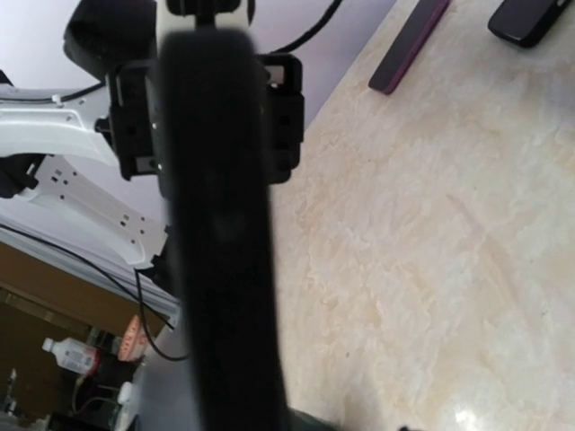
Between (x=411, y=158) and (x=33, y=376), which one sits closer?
(x=411, y=158)

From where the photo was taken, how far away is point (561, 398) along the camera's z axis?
8.06 inches

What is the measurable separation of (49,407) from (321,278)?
4159 millimetres

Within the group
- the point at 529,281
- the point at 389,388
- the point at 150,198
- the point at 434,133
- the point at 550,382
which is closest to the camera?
the point at 550,382

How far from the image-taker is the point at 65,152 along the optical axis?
390 millimetres

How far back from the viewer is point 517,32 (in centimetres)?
34.6

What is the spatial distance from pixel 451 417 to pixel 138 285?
519 mm

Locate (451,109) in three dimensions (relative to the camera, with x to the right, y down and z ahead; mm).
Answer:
(159, -101, 412)

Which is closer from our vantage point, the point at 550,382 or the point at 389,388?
the point at 550,382

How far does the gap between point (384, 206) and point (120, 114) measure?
291 millimetres

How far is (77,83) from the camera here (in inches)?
28.59

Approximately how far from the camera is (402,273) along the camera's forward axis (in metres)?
0.372

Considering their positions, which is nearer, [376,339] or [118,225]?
[376,339]

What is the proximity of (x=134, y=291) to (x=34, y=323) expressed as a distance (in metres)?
4.859

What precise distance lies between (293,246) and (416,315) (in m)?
0.276

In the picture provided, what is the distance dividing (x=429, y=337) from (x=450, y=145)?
173 millimetres

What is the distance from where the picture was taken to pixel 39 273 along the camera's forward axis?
1697mm

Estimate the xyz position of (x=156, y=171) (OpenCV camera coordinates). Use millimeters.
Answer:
(-68, -24, 242)

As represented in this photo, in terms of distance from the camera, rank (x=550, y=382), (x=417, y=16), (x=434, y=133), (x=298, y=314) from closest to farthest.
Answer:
(x=550, y=382)
(x=434, y=133)
(x=298, y=314)
(x=417, y=16)

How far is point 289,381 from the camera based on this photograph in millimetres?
448

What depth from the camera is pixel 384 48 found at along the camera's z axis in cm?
62.2

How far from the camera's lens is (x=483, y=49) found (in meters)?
0.403

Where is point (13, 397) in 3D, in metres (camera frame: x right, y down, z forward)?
(-2.209, 1.485, 3.275)
